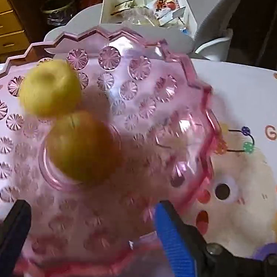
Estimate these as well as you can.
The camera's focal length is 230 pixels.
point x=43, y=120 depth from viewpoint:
265 mm.
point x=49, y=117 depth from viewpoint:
223 mm.
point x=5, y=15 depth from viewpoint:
952 mm.
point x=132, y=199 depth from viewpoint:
202 mm.
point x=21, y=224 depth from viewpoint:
85 mm.
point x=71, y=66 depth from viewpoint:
264 mm.
